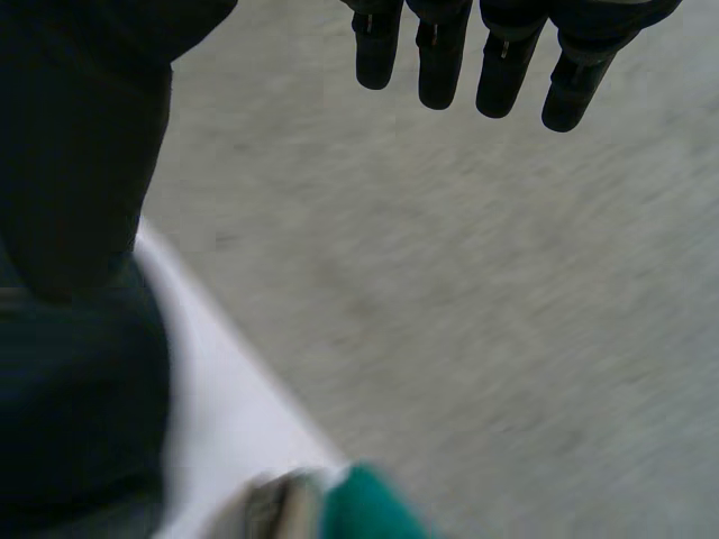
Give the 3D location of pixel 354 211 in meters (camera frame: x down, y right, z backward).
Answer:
(-0.070, -0.002, -0.572)

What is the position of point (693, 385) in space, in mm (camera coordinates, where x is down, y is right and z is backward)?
(153, 432, -560)

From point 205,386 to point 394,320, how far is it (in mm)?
250

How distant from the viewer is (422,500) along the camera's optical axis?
2.007 feet

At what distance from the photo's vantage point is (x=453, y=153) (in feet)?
1.814

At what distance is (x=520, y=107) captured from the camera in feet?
1.769

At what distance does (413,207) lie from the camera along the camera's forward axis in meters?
0.565

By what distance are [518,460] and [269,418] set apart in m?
0.339

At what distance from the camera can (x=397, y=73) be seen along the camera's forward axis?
1.788ft

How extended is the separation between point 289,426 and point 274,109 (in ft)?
1.315

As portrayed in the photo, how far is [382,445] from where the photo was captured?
1.991 ft

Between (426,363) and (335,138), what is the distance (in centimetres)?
31.6

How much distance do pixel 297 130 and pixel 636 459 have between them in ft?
2.028

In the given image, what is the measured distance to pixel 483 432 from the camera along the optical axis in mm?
592

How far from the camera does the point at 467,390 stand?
1.926 feet

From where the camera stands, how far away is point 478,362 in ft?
1.907

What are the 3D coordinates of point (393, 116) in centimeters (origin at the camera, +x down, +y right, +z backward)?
(-18.8, 4.8, -55.4)

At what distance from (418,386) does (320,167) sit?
12.45 inches
